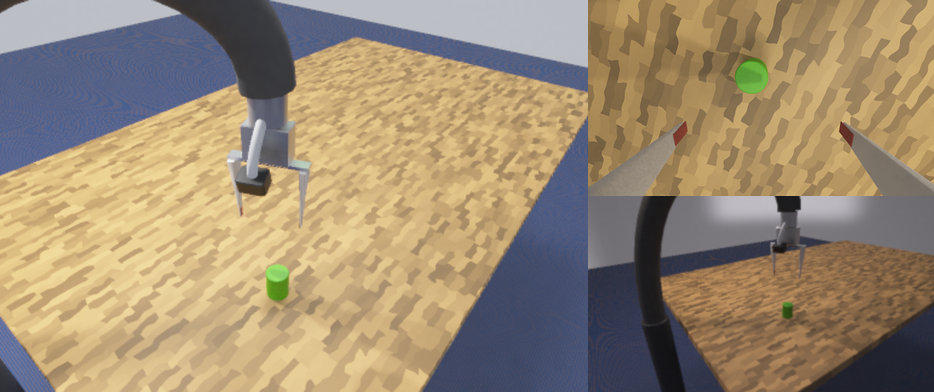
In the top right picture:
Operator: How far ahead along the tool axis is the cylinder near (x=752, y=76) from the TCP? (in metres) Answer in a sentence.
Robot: Along the gripper's pointing direction, the cylinder near (x=752, y=76) lies ahead of the fingertips by 0.099 m.
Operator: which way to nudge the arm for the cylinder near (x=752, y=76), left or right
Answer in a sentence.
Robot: The side of the gripper that the cylinder near (x=752, y=76) is on is the left.
